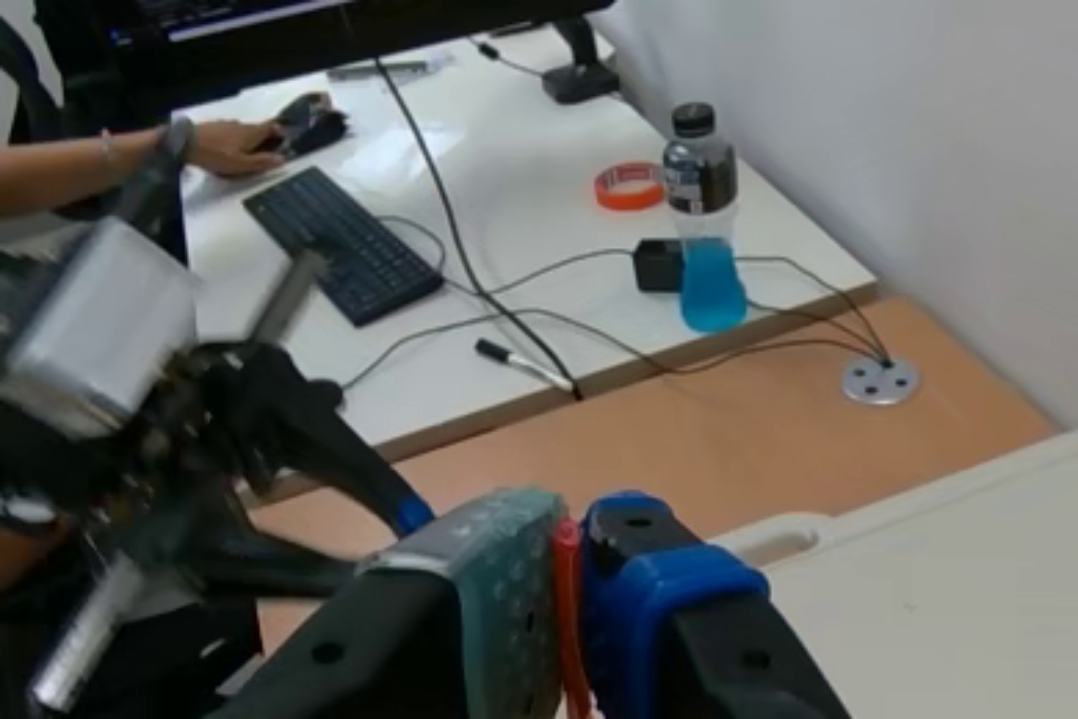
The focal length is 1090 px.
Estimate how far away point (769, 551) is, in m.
0.595
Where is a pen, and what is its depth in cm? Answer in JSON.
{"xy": [501, 355], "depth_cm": 110.2}
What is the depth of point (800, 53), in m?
1.164
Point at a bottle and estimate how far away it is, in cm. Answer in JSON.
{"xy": [697, 161], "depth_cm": 97.9}
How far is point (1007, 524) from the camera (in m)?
0.576
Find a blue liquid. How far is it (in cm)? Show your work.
Position in the image: (714, 305)
Edges: (713, 241), (713, 333)
Span in the image = 333 - 241 = 92 px
Real span ~ 9.2 cm
Distance = focal length * real span / span in the image = 1090 * 9.2 / 92 = 109.0 cm
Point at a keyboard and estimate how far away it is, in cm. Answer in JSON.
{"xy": [377, 277], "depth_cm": 122.6}
